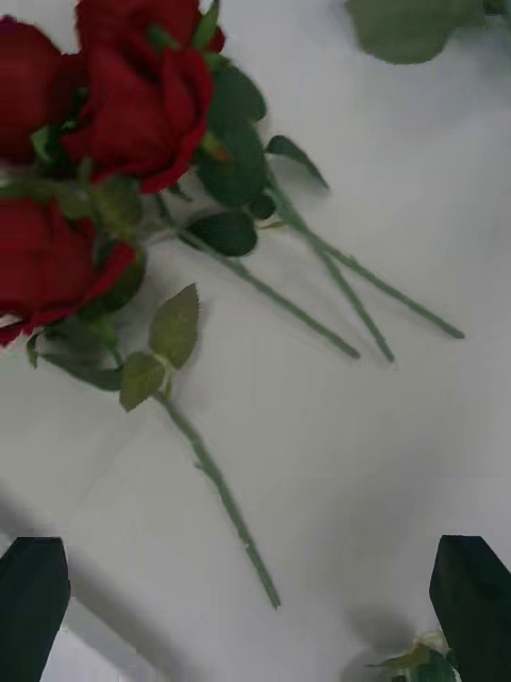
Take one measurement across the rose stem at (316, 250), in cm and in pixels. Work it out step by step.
Real size: about 15.3 cm
Opposite edges: (270, 188), (393, 354)
Size in pixels = sqrt((393 - 270)^2 + (354 - 188)^2) = 207 px
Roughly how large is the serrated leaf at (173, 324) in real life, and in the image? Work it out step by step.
Real size: about 4.5 cm
Opposite edges: (170, 363), (176, 294)
Size in pixels = sqrt((176 - 170)^2 + (363 - 294)^2) = 69 px
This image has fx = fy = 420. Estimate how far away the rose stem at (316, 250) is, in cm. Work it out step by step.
Distance = focal length * real size / size in pixels = 420 * 15.3 / 207 = 31.0 cm
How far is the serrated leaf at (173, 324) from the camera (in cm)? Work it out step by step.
Distance = focal length * real size / size in pixels = 420 * 4.5 / 69 = 27.4 cm
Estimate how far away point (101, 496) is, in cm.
27.4
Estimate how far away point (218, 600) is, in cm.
28.2
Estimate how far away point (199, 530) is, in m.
0.283
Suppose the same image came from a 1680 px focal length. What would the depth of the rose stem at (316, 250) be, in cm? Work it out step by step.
Distance = focal length * real size / size in pixels = 1680 * 15.3 / 207 = 124.2 cm
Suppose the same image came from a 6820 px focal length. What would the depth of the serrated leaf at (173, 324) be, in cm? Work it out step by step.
Distance = focal length * real size / size in pixels = 6820 * 4.5 / 69 = 444.8 cm
